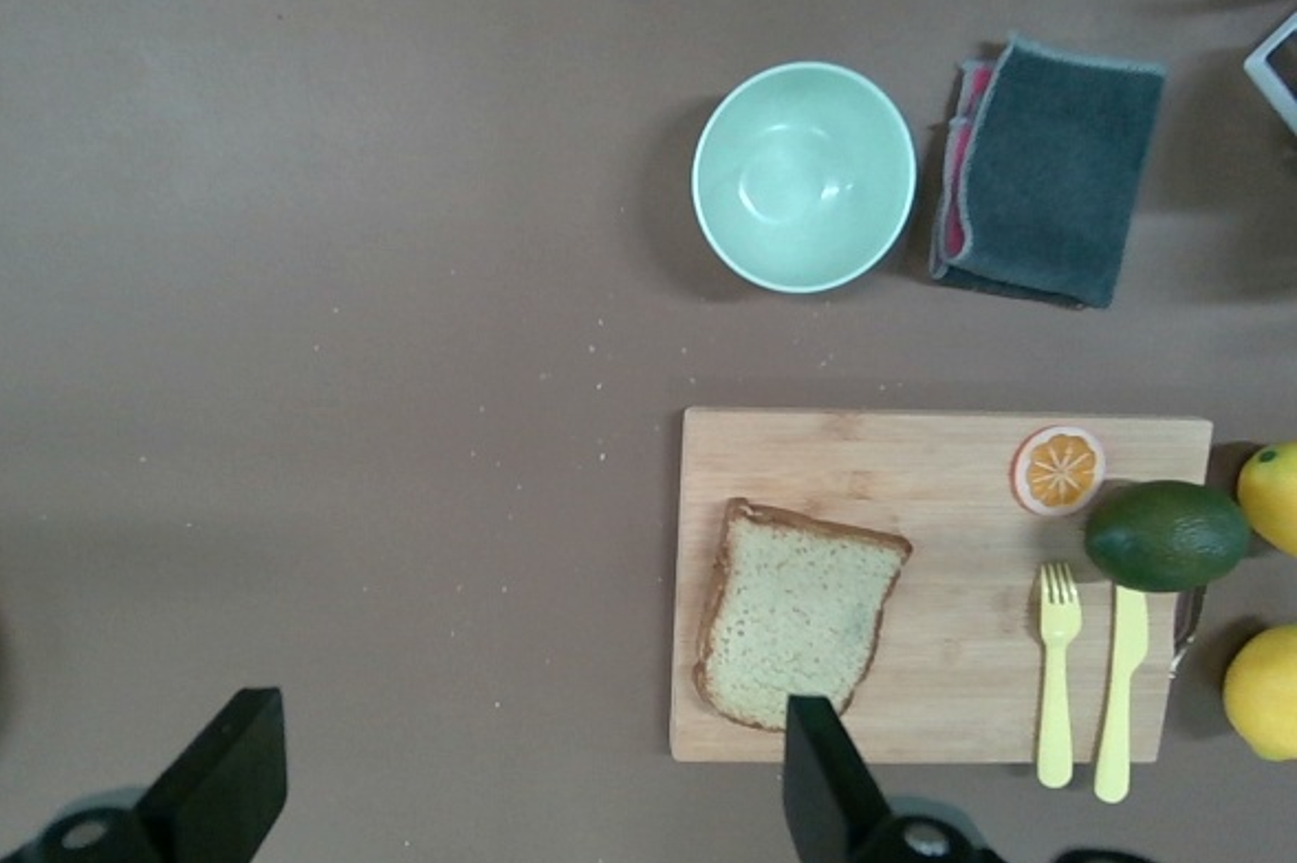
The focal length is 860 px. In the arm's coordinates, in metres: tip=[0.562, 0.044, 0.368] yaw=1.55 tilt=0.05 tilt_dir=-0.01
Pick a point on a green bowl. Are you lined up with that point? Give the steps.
Green bowl: pixel (804, 157)
Where the gripper would land: (573, 401)
Offset right in the picture ≈ 0.136 m
Offset up in the picture ≈ 0.143 m
Picture right, in the arm's axes = (cos(yaw), sin(yaw)) = (cos(1.55), sin(1.55)) = (0.021, 1.000)
Picture up, in the arm's axes = (-sin(yaw), cos(yaw)) = (-1.000, 0.021)
Move = offset right × picture right + offset up × picture up = 0.136 × (0.021, 1.000) + 0.143 × (-1.000, 0.021) = (-0.140, 0.139) m
Goal = tip + move = (0.562, 0.044) + (-0.140, 0.139) = (0.422, 0.183) m
Length of the move = √((-0.140)² + 0.139²) = 0.197 m
Lined up (within 0.02 m)? 0.197 ≥ 0.02, so no
